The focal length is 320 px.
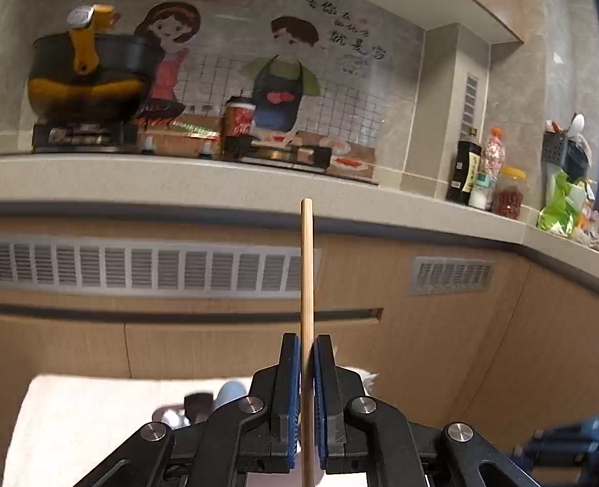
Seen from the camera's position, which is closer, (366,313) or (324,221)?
(324,221)

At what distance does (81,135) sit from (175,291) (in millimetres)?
400

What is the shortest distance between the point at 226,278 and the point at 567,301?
2.425ft

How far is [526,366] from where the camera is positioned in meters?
0.604

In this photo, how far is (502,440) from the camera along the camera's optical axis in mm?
615

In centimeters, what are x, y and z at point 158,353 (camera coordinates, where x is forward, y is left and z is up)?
(42.8, 21.8, -16.7)

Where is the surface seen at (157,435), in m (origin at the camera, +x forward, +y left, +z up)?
(0.061, 0.035, -0.046)

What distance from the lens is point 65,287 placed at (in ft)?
1.133

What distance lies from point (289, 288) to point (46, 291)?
14.57 inches

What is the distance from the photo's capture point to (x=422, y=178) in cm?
105.9

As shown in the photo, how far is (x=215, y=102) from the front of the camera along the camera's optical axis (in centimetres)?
85.7

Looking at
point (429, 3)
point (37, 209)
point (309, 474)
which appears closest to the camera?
point (309, 474)

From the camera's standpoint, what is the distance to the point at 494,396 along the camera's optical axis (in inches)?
26.68

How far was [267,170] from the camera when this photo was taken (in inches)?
15.18

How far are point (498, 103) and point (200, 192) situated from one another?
112.1 centimetres

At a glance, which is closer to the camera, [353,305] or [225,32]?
[353,305]

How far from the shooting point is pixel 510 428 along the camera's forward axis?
60.1 centimetres

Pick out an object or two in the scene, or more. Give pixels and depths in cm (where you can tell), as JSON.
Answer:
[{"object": "white cloth", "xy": [99, 425], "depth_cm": 30.6}, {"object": "wooden chopstick", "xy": [307, 271]}, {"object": "pot", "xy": [89, 82], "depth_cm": 40.1}]
